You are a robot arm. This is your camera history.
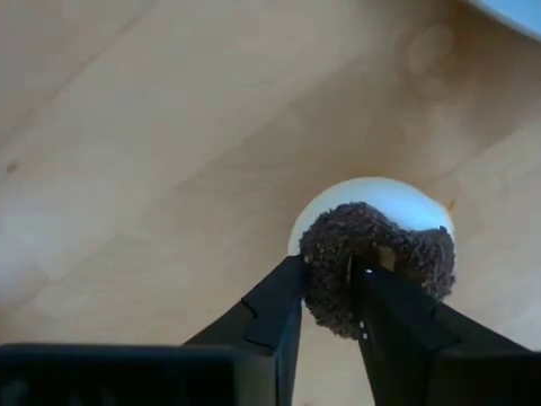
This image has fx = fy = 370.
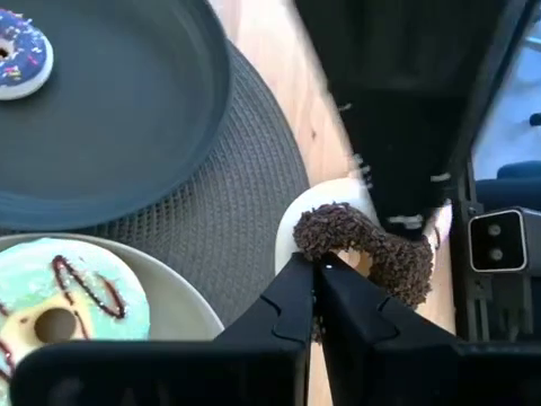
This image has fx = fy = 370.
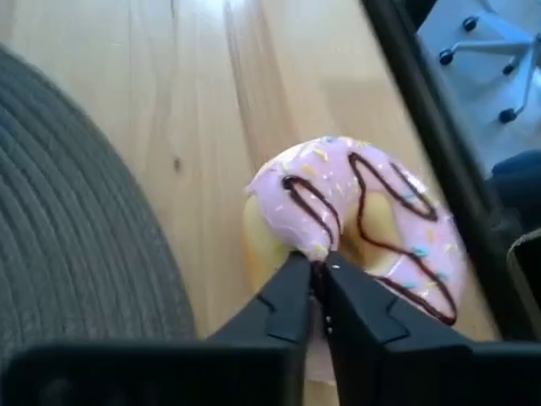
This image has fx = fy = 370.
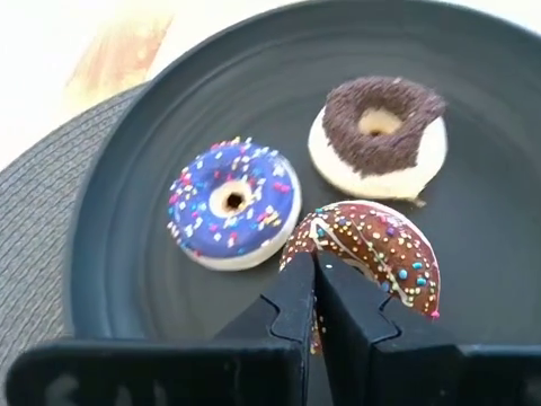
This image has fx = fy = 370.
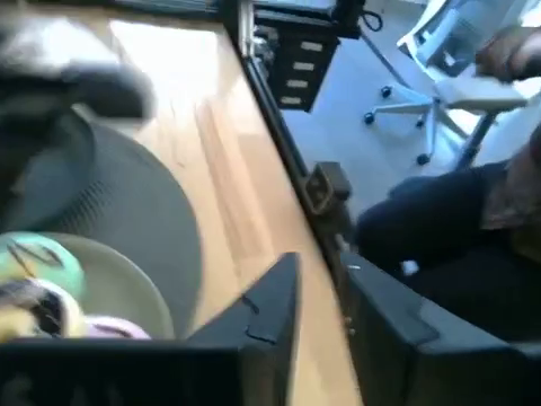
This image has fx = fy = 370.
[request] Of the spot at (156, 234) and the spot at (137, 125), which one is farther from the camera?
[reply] The spot at (137, 125).
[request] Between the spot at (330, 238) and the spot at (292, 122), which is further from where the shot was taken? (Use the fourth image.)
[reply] The spot at (292, 122).
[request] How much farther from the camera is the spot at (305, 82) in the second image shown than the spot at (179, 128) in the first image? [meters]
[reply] 0.172 m.
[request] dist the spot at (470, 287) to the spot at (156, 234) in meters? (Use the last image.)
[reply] About 0.674 m.
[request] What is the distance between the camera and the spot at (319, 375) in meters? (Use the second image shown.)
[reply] About 0.230 m.
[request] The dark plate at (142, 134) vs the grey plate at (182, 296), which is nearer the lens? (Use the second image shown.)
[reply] The grey plate.
